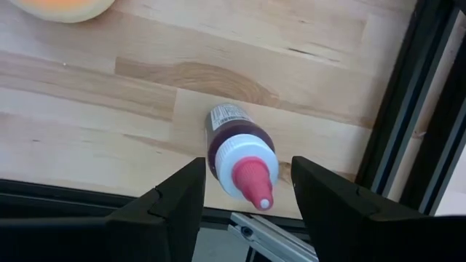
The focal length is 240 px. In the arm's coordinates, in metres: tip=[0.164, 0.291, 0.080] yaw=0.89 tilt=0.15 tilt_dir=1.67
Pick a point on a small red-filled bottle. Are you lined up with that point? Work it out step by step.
Small red-filled bottle: at (242, 157)
Where the gripper would land: (255, 170)
Offset right in the picture ≈ -0.006 m
Offset up in the picture ≈ 0.007 m
Picture right, in the arm's axes = (cos(yaw), sin(yaw)) = (cos(0.89), sin(0.89)) = (0.629, 0.777)
Picture up, in the arm's axes = (-sin(yaw), cos(yaw)) = (-0.777, 0.629)
Move = offset right · picture right + offset up · picture up = -0.006 · (0.629, 0.777) + 0.007 · (-0.777, 0.629) = (-0.009, 0.000) m
New position = tip + move = (0.164, 0.291) + (-0.009, 0.000) = (0.155, 0.291) m
Length of the move = √((-0.009)² + 0.000²) = 0.009 m
Lined up (within 0.02 m)? 0.009 < 0.02, so yes
